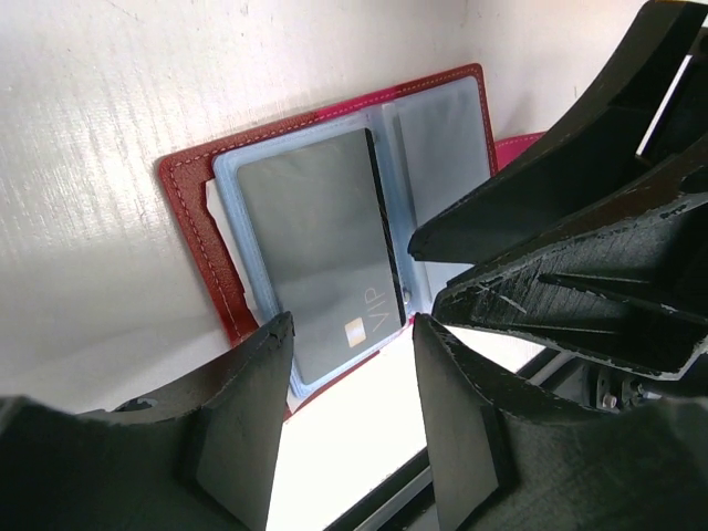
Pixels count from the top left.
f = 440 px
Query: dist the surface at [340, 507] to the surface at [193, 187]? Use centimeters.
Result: ~15.7 centimeters
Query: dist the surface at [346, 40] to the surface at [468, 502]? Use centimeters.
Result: ~15.3 centimeters
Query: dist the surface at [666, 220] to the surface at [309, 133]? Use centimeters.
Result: ~11.5 centimeters
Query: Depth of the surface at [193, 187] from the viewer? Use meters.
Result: ~0.132 meters
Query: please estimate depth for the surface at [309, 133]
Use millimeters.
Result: ~154 millimeters
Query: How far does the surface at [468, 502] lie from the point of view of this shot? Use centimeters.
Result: ~7.8 centimeters
